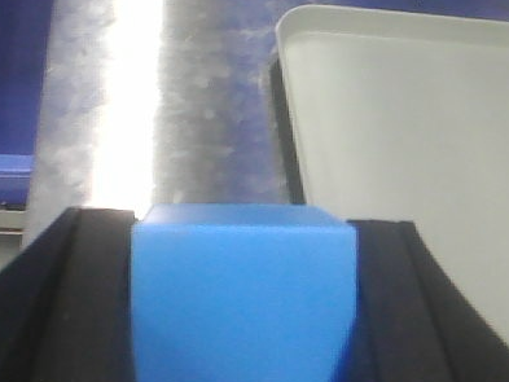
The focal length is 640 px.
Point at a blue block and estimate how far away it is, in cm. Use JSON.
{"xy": [244, 289], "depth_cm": 9.3}
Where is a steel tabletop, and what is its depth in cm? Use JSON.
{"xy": [172, 60], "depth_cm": 38.2}
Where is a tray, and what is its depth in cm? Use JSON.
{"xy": [470, 191], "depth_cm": 36.1}
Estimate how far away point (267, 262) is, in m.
0.09
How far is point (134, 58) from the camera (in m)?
0.38
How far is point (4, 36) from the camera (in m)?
1.09
